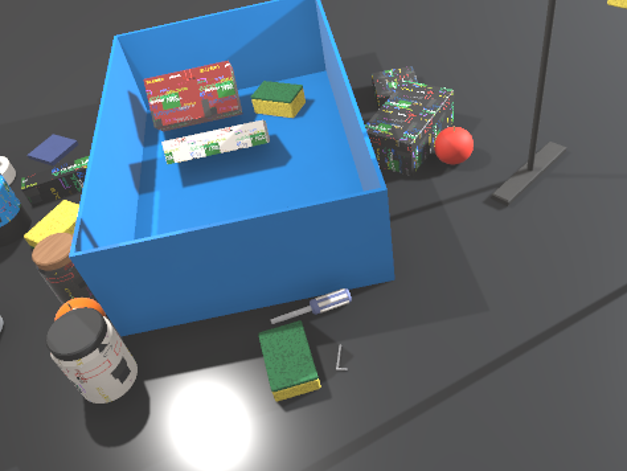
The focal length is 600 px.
The vector from pixel 447,328 to the tile at 53,150 has a length of 87 cm.
Looking through the camera, the screwdriver at 320,304 is about 82 cm away.
The z-distance from the camera to the tile at 53,150 is 121 cm.
As the crow flies, pixel 380,144 to the screwdriver at 320,304 is 32 cm.
The camera is separated from pixel 156,240 by 74 cm.
Looking at pixel 255,185 and pixel 319,349, the camera sits closer to pixel 319,349.
The distance from pixel 319,349 to pixel 255,185 is 36 cm.
